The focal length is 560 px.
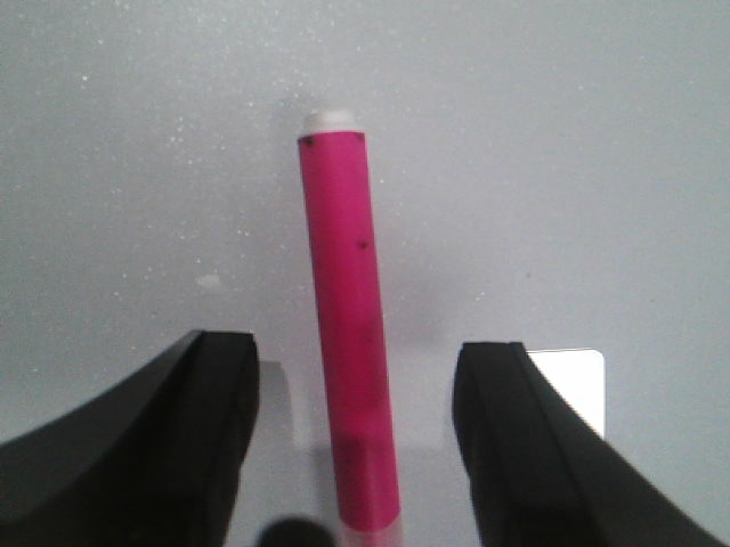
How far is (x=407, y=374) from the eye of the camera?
144mm

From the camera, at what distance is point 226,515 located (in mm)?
90

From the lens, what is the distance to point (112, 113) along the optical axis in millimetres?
133

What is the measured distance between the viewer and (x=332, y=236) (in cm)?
12.5

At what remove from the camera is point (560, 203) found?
0.144 meters

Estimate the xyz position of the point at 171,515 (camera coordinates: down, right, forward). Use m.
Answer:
(0.034, -0.025, 0.072)

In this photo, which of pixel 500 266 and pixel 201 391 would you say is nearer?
pixel 201 391

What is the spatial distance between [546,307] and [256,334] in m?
0.075

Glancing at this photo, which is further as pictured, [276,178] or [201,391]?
[276,178]

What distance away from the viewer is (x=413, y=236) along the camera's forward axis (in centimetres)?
14.2

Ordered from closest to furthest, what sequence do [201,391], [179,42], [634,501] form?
[634,501] < [201,391] < [179,42]

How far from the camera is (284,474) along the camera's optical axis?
0.472ft

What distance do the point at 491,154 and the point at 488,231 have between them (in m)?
0.020

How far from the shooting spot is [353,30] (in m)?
0.136

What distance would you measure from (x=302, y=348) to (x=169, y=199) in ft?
0.161

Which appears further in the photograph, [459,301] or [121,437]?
[459,301]

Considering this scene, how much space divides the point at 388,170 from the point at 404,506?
8.8 centimetres

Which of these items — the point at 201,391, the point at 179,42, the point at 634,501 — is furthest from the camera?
the point at 179,42

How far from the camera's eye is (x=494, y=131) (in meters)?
0.141

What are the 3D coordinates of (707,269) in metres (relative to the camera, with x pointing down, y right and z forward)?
(0.006, 0.090, 0.148)

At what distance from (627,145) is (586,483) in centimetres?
9.9

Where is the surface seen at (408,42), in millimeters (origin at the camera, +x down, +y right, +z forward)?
(-50, 11, 138)

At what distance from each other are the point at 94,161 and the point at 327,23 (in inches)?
2.55
